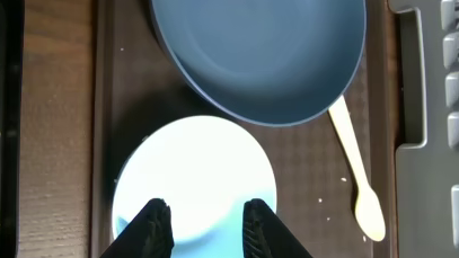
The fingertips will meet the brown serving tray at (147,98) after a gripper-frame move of 4 centimetres to the left, 6 centimetres down and 18 centimetres forward.
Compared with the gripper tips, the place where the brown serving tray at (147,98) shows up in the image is higher.
